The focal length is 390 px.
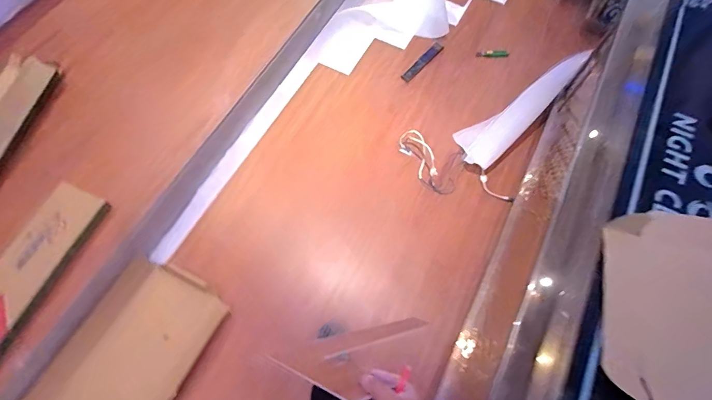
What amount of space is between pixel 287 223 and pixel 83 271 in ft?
2.456

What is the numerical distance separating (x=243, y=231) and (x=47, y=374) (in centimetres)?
80.4

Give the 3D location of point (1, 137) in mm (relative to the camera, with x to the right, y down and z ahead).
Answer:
(-1363, -242, 1487)

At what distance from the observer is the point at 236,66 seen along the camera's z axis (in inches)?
69.00

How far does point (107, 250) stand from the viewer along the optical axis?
4.570 ft

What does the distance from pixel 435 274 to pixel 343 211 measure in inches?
18.54

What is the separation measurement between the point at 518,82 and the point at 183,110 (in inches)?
63.57

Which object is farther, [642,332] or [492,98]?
[492,98]

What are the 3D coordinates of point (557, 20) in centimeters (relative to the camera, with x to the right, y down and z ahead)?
(105.4, -93.8, 202.3)

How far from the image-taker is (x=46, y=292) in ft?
4.286

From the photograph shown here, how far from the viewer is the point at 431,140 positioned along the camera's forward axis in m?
1.807

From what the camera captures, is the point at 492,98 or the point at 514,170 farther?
the point at 492,98

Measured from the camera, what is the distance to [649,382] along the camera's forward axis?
78.1 centimetres

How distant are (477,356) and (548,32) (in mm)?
1664

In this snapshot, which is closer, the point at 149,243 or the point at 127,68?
the point at 149,243

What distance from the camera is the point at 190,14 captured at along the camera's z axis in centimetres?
188.8

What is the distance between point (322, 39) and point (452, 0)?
75.8cm

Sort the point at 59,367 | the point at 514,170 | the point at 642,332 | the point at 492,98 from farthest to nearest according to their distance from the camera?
the point at 492,98 → the point at 514,170 → the point at 59,367 → the point at 642,332

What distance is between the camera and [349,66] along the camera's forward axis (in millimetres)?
1988

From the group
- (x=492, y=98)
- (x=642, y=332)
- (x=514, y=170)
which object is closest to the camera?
(x=642, y=332)

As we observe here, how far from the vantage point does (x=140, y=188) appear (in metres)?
1.503

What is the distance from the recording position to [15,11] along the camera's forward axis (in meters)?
1.766

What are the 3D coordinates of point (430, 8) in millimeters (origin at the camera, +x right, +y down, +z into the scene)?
(410, -1051, 2114)
